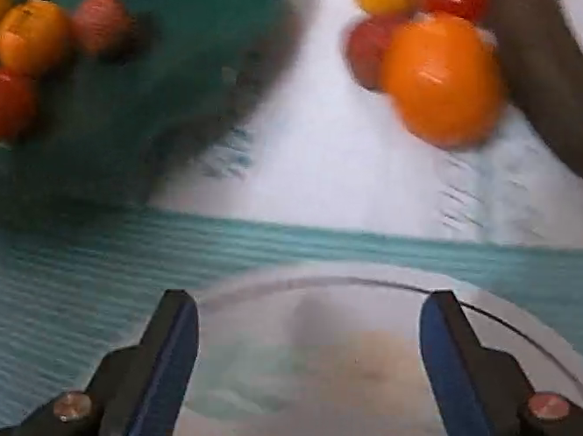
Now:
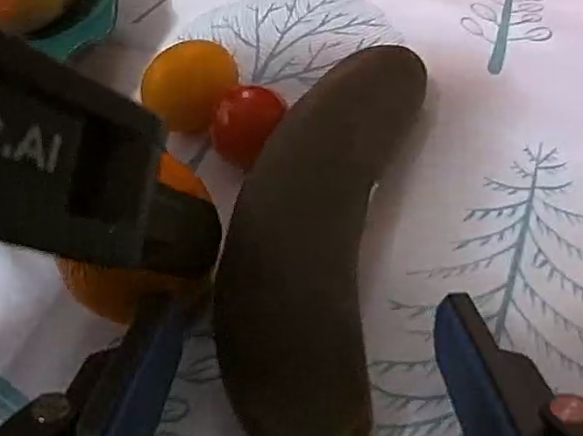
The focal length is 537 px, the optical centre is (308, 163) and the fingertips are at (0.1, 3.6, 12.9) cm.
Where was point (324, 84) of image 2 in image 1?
out of view
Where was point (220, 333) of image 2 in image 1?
[542, 124]
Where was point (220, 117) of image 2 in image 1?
out of view
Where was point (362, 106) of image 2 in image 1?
out of view
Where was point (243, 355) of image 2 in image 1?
[573, 125]
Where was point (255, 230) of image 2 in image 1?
[533, 59]
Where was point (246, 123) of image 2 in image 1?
out of view
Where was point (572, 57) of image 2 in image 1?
out of view
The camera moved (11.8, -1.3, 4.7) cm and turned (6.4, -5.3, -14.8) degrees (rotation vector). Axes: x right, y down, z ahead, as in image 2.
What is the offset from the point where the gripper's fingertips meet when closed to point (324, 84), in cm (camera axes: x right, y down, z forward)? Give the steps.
In image 1: out of view, so can't triangulate
Depth by eye: about 16.4 cm
Right of the camera = (x - centre x) * depth / focal length = (324 - 308) * 16.4 / 537 = 0.5 cm
Down from the camera = (y - centre y) * depth / focal length = (84 - 163) * 16.4 / 537 = -2.4 cm
From the fingertips = (right, down, depth) - fingertips = (0.5, -2.4, 16.4) - (0.1, 3.6, 12.9) = (0.4, -6.0, 3.5) cm
Is that point where the fingertips would close? no
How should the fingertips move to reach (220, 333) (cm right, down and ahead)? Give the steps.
In image 1: (542, 124)
Lens distortion: too large to triangulate
Depth by eye: about 11.8 cm
Right of the camera: about -2.0 cm
Down from the camera: about 3.9 cm
From the fingertips = (right, down, depth) - fingertips = (-2.0, 3.9, 11.8) - (0.1, 3.6, 12.9) = (-2.1, 0.3, -1.1) cm
Is that point where the fingertips would close? maybe
